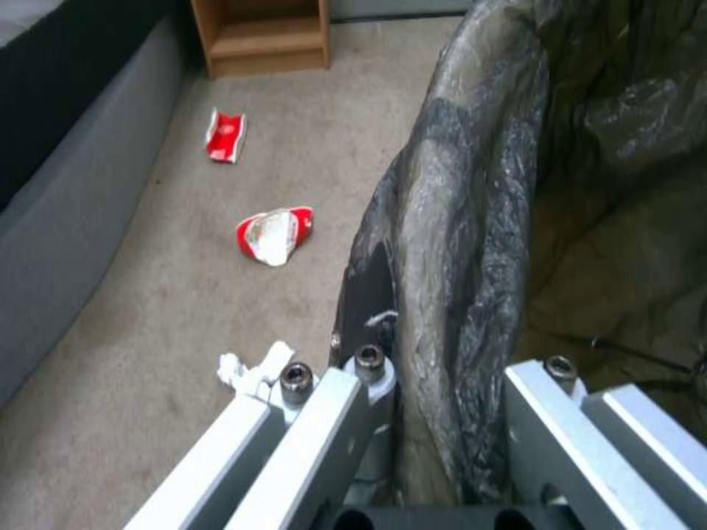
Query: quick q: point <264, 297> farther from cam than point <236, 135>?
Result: no
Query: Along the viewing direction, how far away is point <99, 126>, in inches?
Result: 28 inches
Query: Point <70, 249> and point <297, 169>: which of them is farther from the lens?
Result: point <297, 169>
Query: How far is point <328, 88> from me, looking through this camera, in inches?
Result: 43 inches
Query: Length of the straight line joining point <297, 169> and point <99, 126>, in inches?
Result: 16 inches
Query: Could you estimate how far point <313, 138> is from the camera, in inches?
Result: 38 inches
